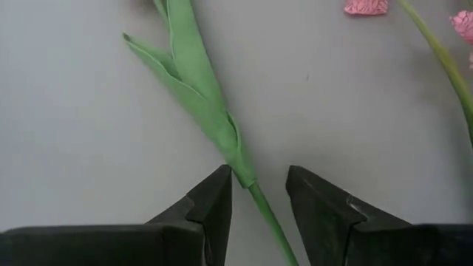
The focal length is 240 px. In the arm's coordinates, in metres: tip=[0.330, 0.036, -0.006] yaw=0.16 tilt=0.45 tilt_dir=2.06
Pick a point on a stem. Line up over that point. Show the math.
Stem: pixel (255, 191)
Going straight down, the gripper lands at: (261, 177)
Offset right in the picture ≈ -0.002 m
Offset up in the picture ≈ -0.006 m
Picture right, in the arm's axes = (cos(yaw), sin(yaw)) = (cos(0.16), sin(0.16)) = (0.987, 0.159)
Picture up, in the arm's axes = (-sin(yaw), cos(yaw)) = (-0.159, 0.987)
Move = offset right · picture right + offset up · picture up = -0.002 · (0.987, 0.159) + (-0.006) · (-0.159, 0.987) = (-0.001, -0.006) m
Target = tip + move = (0.330, 0.036) + (-0.001, -0.006) = (0.329, 0.030) m
Distance to move = √((-0.001)² + (-0.006)²) = 0.006 m
Lined up to begin with (within 0.02 m)? 0.006 < 0.02, so yes
